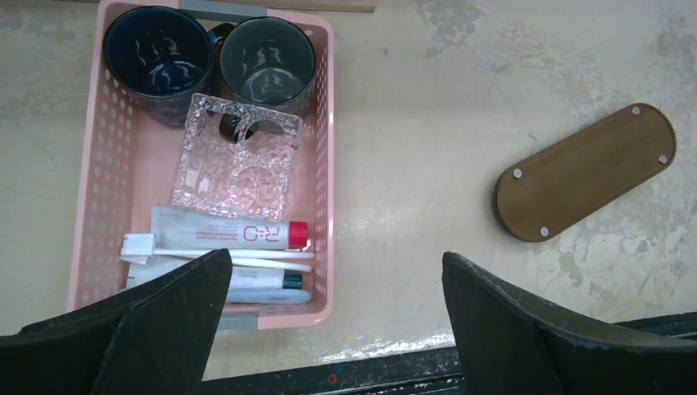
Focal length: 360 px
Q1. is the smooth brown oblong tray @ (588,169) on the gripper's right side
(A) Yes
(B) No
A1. (A)

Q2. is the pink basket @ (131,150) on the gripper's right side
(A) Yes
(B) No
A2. (B)

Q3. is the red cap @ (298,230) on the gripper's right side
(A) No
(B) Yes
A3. (A)

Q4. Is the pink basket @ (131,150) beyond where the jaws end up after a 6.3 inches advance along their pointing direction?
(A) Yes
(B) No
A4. (A)

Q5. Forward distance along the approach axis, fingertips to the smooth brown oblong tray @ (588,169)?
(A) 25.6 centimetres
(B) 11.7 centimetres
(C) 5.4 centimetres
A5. (A)

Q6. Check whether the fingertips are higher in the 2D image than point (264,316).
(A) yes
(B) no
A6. (A)

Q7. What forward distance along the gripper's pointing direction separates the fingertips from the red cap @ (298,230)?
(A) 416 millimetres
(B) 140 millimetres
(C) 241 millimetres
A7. (B)

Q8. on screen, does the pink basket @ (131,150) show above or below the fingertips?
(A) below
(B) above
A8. (B)

